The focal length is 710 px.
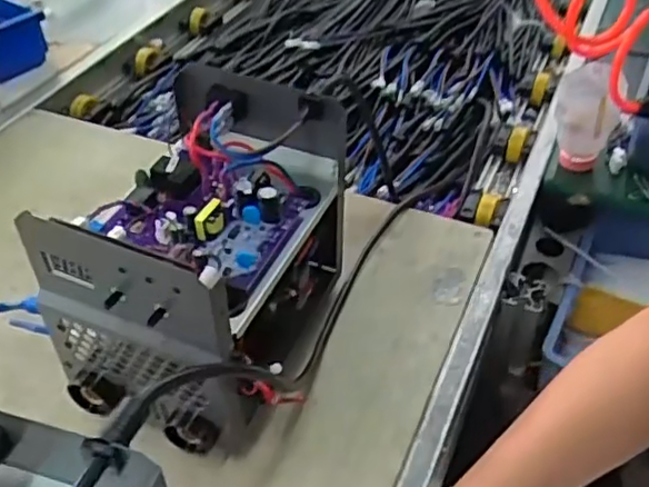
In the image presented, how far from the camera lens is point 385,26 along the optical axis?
45.22 inches

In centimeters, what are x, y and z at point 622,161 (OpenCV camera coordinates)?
(33.3, -9.1, 78.1)

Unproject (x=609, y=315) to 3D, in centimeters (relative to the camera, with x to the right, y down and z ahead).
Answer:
(29.2, 7.3, 71.7)

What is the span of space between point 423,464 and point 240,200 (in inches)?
9.45

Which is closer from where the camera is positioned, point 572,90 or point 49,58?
point 572,90

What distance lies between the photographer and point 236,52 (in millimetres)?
1035

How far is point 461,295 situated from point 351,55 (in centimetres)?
54.1

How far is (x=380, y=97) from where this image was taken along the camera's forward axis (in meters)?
0.973

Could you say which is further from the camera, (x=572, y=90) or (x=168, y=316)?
(x=572, y=90)

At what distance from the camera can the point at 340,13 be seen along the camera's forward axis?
1.207 metres

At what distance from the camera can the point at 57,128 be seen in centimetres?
83.8

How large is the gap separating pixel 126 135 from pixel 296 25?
0.431 metres

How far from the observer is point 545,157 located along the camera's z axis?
0.814 metres

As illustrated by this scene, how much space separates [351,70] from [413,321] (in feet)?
1.734

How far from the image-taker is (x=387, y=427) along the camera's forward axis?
0.556 metres

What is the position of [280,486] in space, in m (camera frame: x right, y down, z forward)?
(-0.033, 0.181, 0.527)

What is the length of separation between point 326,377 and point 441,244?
0.203m

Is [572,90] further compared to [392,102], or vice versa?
[392,102]

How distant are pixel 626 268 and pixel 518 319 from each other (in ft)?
0.547

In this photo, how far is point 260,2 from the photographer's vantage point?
119.1 centimetres

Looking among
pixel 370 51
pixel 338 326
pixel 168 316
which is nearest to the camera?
pixel 168 316

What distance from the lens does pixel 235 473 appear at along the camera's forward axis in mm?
531

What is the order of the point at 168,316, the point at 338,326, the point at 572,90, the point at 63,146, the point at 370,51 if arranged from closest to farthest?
the point at 168,316 → the point at 338,326 → the point at 572,90 → the point at 63,146 → the point at 370,51
